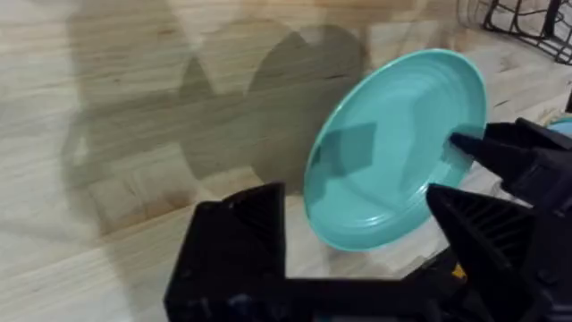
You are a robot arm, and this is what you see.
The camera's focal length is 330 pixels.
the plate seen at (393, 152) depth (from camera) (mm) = 287
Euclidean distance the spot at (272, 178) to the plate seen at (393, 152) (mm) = 125
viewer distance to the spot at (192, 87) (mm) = 264
